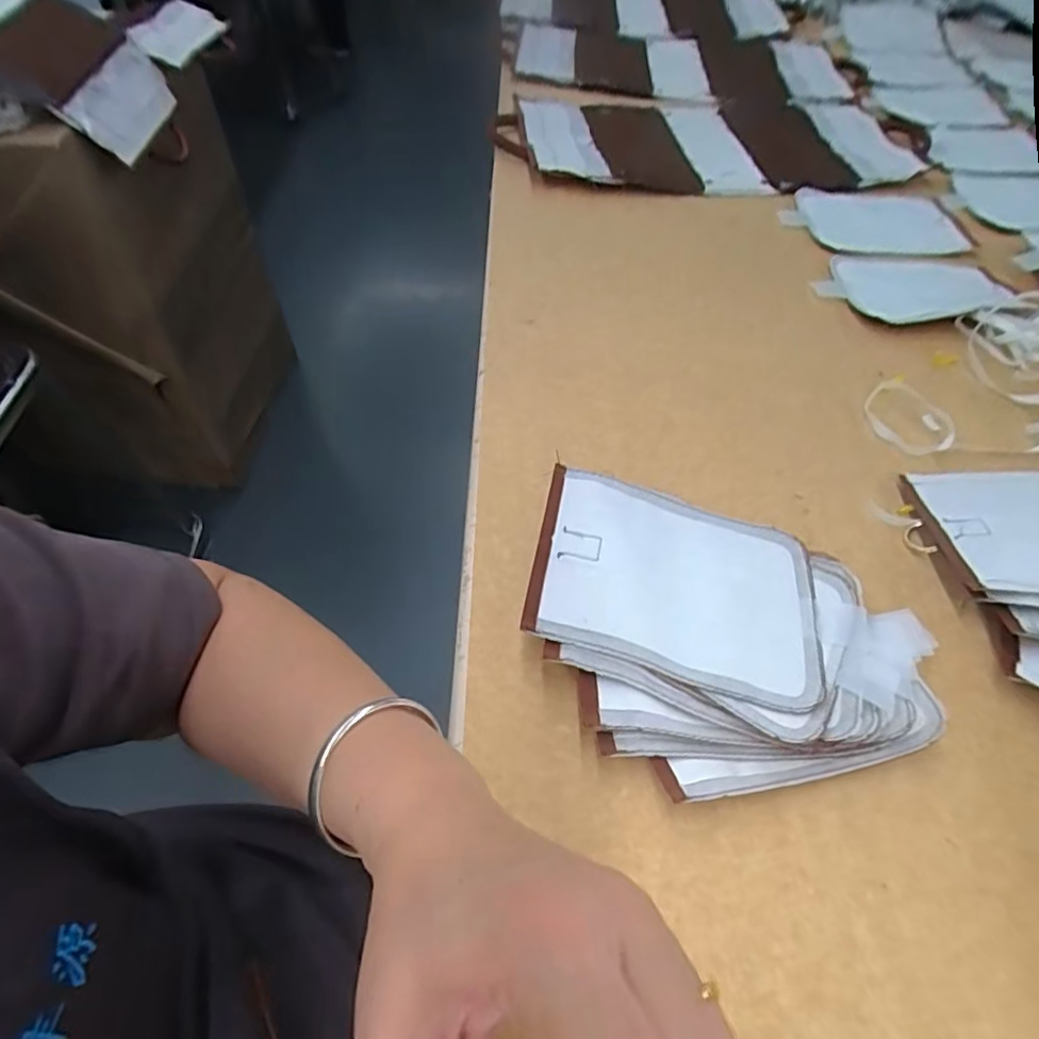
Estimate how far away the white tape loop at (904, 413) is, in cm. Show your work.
Endpoints: (870, 392), (949, 450)
Actual size ≈ 8.5 cm
Apparent size = √((949 − 870)² + (450 − 392)²) = 98 px
Focal length ≈ 600 px
Depth = focal length × actual size / apparent size = 600 × 8.5 / 98 = 52.0 cm
